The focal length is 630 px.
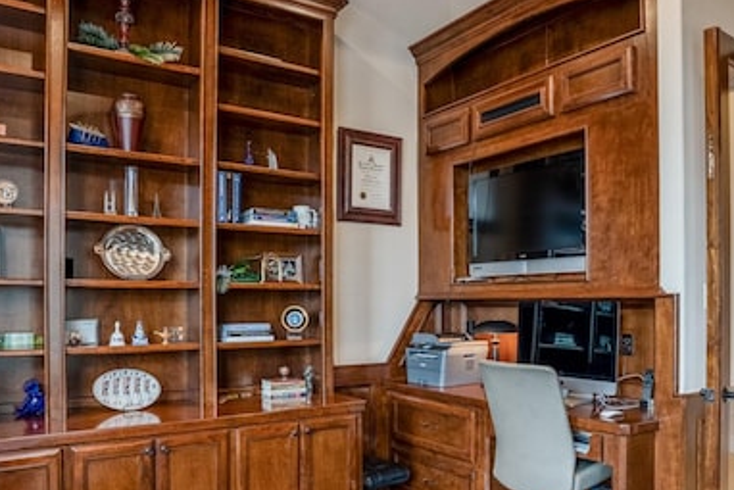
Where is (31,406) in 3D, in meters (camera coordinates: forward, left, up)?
(2.85, 1.47, -0.72)

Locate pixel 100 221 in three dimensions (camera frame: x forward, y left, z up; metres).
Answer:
(2.96, 1.20, 0.10)

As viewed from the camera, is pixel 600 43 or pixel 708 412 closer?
pixel 708 412

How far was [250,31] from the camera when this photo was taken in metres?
3.68

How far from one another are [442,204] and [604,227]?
1.24 meters

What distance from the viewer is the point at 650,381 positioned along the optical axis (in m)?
2.83

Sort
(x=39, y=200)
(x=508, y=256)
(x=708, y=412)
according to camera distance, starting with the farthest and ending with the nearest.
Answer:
1. (x=508, y=256)
2. (x=39, y=200)
3. (x=708, y=412)

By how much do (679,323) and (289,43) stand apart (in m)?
2.61

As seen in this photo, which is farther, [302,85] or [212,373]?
[302,85]

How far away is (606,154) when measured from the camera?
3.02m

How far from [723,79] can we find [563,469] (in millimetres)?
1827

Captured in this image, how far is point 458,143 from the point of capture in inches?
154

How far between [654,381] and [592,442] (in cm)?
42

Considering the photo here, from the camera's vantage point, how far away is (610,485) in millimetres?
2951

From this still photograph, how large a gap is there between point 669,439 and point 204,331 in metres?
2.16

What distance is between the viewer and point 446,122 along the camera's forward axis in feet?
13.2

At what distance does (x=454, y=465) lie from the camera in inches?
132

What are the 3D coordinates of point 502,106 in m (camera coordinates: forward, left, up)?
(3.62, -0.78, 0.79)

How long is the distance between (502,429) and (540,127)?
1.61m

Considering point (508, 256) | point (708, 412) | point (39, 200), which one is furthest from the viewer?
point (508, 256)

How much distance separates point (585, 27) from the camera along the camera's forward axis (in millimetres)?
3468

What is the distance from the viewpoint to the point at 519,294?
133 inches
